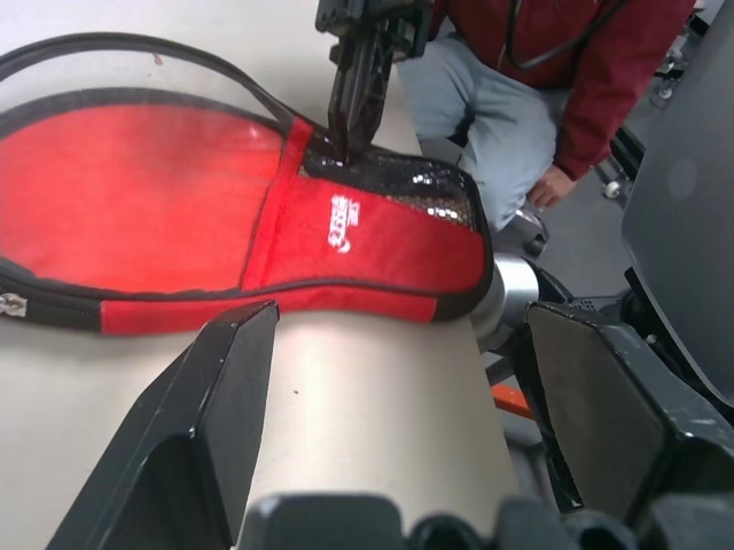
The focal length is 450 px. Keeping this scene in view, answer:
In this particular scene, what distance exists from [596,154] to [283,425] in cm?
92.6

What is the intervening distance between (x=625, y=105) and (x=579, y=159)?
0.123 meters

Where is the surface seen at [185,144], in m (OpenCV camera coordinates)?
(-0.098, -0.073, 0.246)

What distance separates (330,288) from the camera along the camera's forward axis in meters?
0.210

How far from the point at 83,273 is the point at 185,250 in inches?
1.62

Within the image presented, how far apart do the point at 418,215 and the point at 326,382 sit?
3.92 inches

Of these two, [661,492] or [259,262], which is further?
[259,262]

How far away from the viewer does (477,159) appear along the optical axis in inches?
38.08

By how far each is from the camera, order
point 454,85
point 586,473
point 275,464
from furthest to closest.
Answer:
point 454,85
point 275,464
point 586,473

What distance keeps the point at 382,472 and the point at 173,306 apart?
0.108 meters

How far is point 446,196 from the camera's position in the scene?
25.5cm

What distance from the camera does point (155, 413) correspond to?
0.062m

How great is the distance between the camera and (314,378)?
0.196m

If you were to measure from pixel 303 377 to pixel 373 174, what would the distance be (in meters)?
0.119

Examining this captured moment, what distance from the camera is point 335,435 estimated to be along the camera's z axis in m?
0.184

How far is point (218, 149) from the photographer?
0.250 metres

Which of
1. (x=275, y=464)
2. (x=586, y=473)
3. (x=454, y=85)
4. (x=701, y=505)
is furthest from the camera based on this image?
(x=454, y=85)

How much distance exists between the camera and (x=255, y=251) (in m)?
0.211

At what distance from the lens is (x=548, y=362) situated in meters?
0.095

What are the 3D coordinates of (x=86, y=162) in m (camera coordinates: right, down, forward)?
(-0.138, -0.057, 0.222)

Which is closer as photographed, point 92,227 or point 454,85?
point 92,227

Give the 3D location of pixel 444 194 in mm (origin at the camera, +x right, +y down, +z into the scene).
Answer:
(44, -47, 256)
